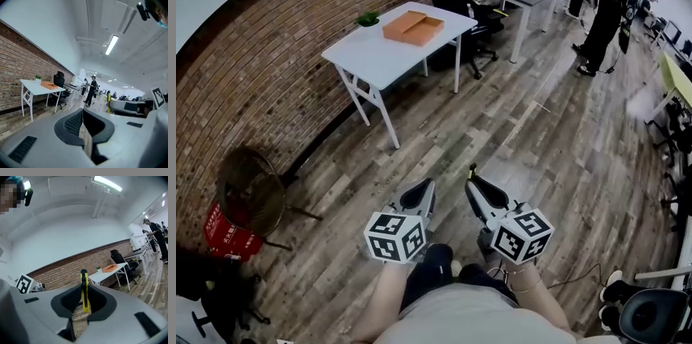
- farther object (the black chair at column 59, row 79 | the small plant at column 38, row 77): the black chair
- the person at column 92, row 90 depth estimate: 2.74 m
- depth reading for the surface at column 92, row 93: 2.76 m
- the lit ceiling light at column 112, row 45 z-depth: 1.56 m
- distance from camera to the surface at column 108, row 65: 3.28 m
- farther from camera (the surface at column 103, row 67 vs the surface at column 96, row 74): the surface at column 96, row 74
